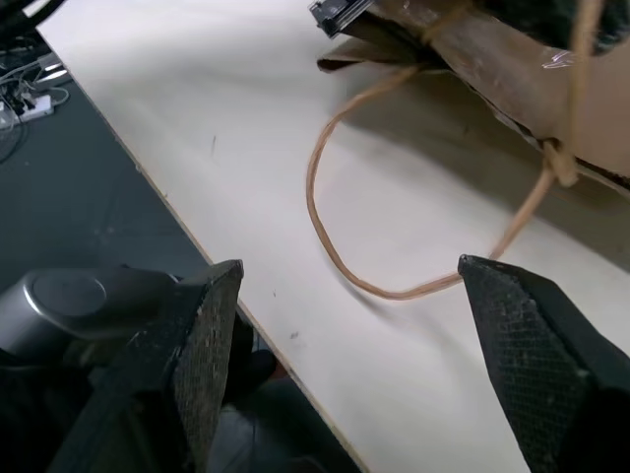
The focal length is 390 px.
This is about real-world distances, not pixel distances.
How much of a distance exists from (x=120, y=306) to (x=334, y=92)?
0.883 ft

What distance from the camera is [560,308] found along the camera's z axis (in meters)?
0.07

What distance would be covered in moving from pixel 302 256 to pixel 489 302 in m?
0.10

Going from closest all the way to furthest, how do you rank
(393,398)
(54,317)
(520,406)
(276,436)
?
(520,406) < (393,398) < (54,317) < (276,436)

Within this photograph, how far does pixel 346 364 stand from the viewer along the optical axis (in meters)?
0.15

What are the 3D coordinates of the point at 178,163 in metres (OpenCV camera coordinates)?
(-0.073, -0.041, 0.220)

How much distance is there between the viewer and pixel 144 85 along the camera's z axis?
10.18 inches

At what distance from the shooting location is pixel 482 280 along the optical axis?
0.09m

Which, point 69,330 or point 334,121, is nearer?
point 334,121

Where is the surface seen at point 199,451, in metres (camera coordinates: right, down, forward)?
(-0.019, 0.039, 0.069)

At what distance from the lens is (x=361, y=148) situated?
206mm

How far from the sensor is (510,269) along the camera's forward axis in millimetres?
85

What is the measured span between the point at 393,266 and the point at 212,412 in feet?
0.36

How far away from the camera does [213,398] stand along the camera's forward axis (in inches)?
3.11

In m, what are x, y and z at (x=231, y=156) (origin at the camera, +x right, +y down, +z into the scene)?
(-0.043, -0.045, 0.219)

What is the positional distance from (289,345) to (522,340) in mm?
100

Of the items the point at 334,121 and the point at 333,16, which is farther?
the point at 334,121

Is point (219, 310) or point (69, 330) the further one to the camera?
point (69, 330)

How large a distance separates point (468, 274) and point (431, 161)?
0.11 meters

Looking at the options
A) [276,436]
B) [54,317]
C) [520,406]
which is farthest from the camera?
[276,436]

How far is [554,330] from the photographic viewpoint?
0.07 meters

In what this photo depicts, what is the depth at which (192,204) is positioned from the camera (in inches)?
7.96

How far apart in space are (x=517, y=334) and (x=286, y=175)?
0.15 metres
